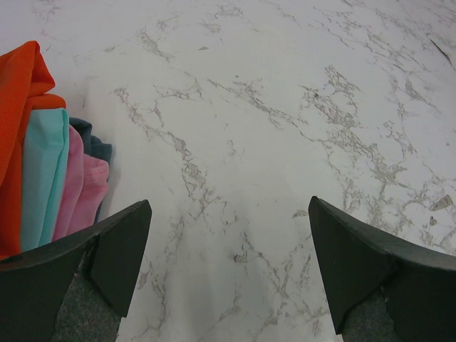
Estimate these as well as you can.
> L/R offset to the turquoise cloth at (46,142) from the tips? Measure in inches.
left: 4.6
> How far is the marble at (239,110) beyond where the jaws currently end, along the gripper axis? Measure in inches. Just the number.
5.9
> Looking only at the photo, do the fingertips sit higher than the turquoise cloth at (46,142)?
no
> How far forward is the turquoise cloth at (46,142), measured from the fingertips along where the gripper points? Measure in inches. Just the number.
1.8
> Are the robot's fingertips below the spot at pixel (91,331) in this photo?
no
